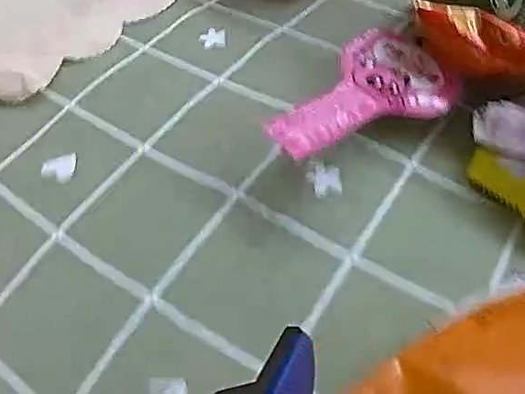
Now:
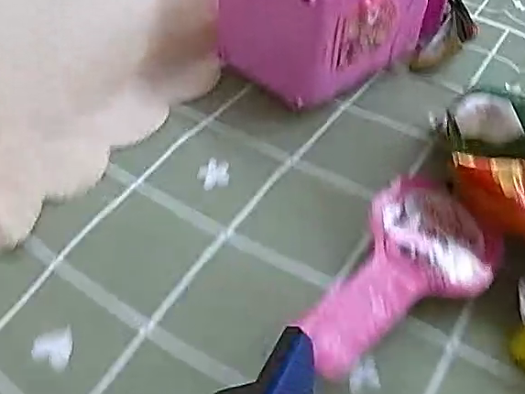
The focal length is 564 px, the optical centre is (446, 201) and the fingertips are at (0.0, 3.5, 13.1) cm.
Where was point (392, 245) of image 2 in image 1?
[360, 77]
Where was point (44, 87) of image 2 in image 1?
out of view
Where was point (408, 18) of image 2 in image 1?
out of view
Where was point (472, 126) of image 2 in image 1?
out of view
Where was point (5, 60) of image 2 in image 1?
out of view
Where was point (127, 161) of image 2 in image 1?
[138, 32]
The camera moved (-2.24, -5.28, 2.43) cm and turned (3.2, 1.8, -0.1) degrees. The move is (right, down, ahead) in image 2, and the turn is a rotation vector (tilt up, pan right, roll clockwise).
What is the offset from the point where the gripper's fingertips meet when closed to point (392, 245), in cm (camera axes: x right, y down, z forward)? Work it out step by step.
Match in image 1: (360, 77)
Lens distortion: small
Corrected for the turn = (360, 77) rotated by (-3.2, -1.8, 0.1) degrees = (343, 109)
Disparity in y = 109 − 245 = -136 px
Pixels from centre = 109 − 201 = -92 px
Depth = (focal length × move down − pixels from centre × move ahead) ÷ disparity = (564 × (-5.28) − (-92) × 2.43) ÷ (-136) = (-2977.92 − (-223.56)) ÷ (-136) = -2754.36 ÷ (-136) = 20.3 cm
Right of the camera = (x − centre x) × depth ÷ focal length = (392 − 446) × 20.3 ÷ 564 = -1.9 cm
Down from the camera = (y − centre y) × depth ÷ focal length = (245 − 201) × 20.3 ÷ 564 = 1.6 cm
Offset = (right, down, depth) − fingertips = (-1.9, 1.6, 20.3) − (0.0, 3.5, 13.1) = (-1.9, -1.9, 7.2) cm
Is that point where the fingertips would close? no
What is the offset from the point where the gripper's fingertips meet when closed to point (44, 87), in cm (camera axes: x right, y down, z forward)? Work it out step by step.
Match in image 1: out of view, so can't triangulate
Depth by eye ≈ 19.3 cm
Right of the camera ≈ -17.2 cm
Down from the camera ≈ -4.9 cm
Offset = (right, down, depth) − fingertips = (-17.2, -4.9, 19.3) − (0.0, 3.5, 13.1) = (-17.2, -8.4, 6.2) cm
Is that point where the fingertips would close? no
